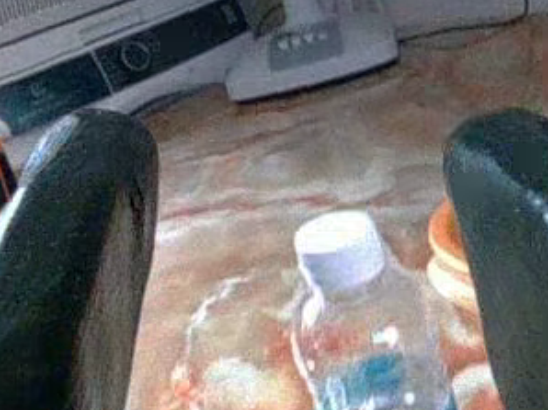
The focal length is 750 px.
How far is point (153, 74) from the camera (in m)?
1.200
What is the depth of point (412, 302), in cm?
26.6
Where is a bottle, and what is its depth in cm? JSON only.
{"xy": [368, 361], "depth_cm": 26.1}
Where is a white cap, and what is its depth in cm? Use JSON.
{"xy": [341, 243], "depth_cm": 26.1}
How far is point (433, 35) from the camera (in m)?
1.010
